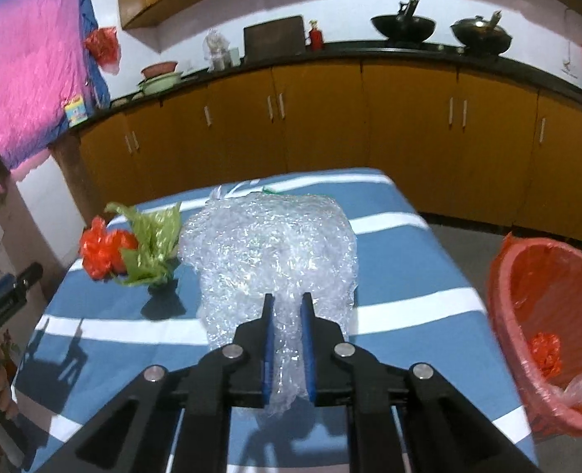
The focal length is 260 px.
Query: Depth estimate for point column 96, row 366, please. Reply in plain English.
Result: It's about 7.0 inches away.
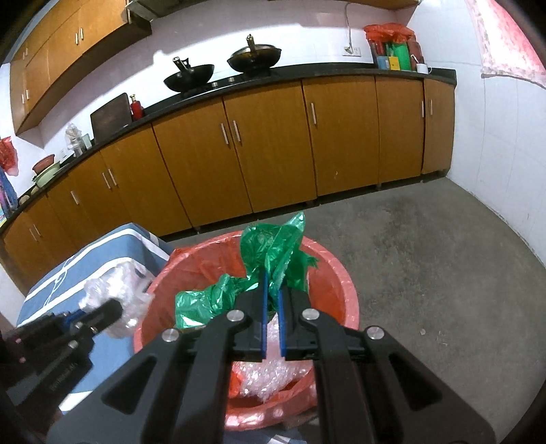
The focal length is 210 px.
Query: Depth estimate for point column 181, row 53, please. Reply in plain English.
Result: It's about 40.0 inches away.
